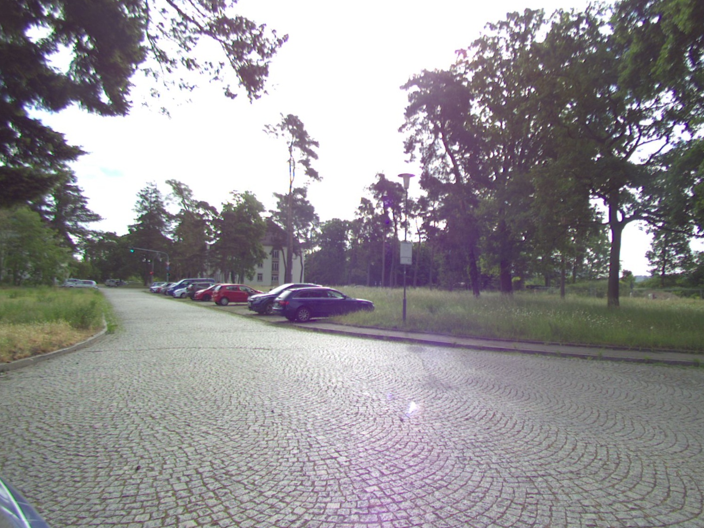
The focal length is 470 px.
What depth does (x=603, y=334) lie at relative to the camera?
42.1 ft

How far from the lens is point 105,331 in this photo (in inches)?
599

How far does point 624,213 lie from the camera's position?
24.9 m

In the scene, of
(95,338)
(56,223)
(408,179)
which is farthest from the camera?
(56,223)

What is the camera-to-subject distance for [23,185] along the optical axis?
9364mm

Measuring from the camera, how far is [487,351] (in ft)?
40.0

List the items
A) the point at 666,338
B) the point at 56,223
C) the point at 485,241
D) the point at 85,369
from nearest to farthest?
the point at 85,369, the point at 666,338, the point at 485,241, the point at 56,223

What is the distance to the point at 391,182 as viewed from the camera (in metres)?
79.4

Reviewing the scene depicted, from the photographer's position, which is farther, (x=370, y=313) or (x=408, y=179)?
(x=370, y=313)

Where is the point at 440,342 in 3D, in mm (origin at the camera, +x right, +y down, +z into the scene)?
(2513, 2166, 13086)

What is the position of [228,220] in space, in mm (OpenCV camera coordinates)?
(-19539, -6658, 76196)

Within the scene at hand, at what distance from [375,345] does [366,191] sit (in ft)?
223

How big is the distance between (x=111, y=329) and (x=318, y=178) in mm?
42128

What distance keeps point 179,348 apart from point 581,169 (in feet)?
72.1

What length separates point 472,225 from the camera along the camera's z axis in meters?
39.8

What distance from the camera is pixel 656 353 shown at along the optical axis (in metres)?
11.3

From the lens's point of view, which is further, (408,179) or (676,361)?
(408,179)

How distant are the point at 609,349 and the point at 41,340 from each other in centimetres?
1379

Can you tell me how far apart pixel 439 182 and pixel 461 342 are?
2514 centimetres

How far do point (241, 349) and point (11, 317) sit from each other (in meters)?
10.2

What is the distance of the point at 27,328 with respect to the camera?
1261 cm

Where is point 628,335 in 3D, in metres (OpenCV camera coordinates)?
(7.67, 1.92, 12.42)

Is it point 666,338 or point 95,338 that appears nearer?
point 666,338
